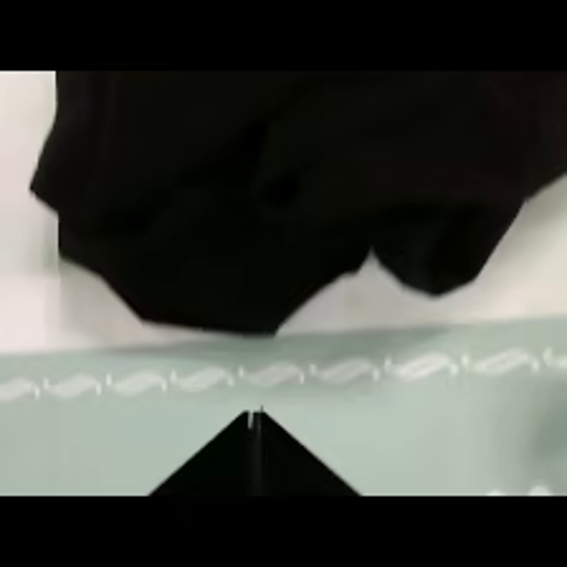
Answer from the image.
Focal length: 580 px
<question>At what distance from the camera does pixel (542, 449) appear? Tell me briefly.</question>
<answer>The depth of pixel (542, 449) is 26.8 centimetres.</answer>
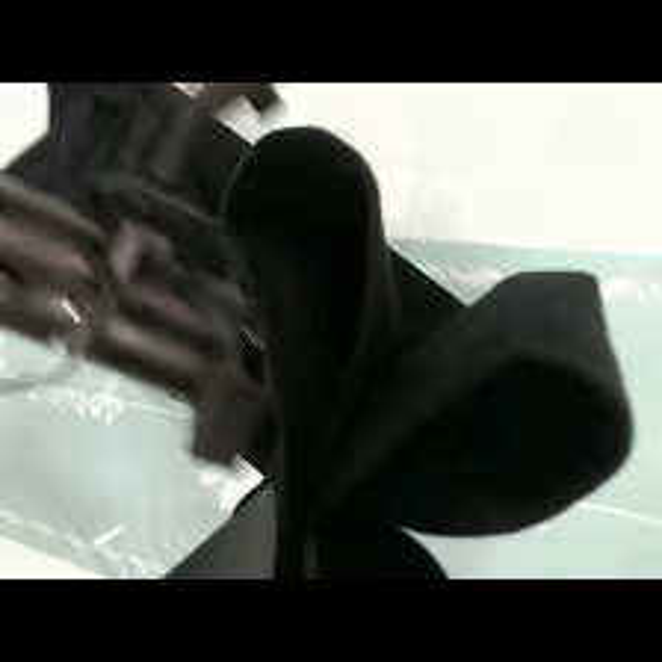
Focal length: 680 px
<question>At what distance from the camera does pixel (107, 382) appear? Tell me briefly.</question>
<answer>The depth of pixel (107, 382) is 52.6 centimetres.</answer>
